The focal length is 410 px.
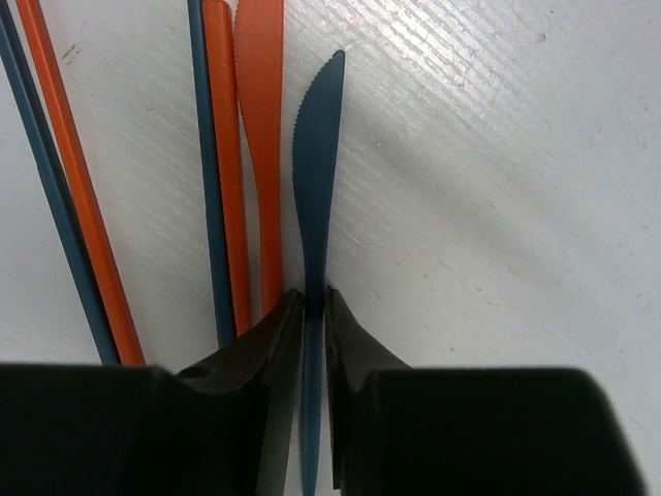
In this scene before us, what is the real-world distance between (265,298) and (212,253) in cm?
2.5

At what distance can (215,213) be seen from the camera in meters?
0.135

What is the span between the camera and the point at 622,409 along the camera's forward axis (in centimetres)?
17.3

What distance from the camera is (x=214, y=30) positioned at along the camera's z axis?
0.372 ft

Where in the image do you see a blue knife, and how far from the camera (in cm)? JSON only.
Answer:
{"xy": [315, 155], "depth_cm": 12.9}

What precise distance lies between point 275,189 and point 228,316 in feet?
0.170

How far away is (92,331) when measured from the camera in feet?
0.505

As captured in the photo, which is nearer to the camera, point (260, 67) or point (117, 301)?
point (260, 67)

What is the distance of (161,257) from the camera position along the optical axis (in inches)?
5.66

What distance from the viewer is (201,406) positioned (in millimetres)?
45

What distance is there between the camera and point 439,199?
0.136 m

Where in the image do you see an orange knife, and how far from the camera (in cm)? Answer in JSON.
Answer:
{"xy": [260, 124], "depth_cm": 12.6}

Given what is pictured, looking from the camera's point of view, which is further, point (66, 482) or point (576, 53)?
point (576, 53)

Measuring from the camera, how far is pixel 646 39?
0.118 metres

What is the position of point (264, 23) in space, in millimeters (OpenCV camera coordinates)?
(-19, -66, 115)

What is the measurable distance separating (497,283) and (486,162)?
45mm

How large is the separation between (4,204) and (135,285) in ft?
0.164

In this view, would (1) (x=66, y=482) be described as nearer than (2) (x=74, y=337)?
Yes

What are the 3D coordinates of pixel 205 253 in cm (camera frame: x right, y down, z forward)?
(-4.5, 0.0, 14.3)
